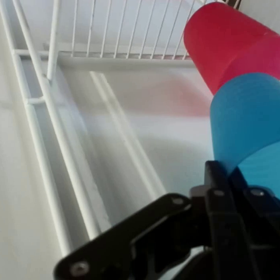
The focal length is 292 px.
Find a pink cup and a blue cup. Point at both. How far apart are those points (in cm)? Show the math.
Pink cup: at (231, 44), depth: about 23.2 cm
Blue cup: at (271, 116), depth: about 14.9 cm
Offset across the image: about 6.5 cm
Depth offset = 23.2 - 14.9 = 8.3 cm
Distance = sqrt(offset across the image^2 + depth offset^2) = sqrt(6.5^2 + 8.3^2) = 10.5 cm
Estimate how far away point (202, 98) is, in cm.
29.1
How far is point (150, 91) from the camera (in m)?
0.276
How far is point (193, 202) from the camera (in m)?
0.127
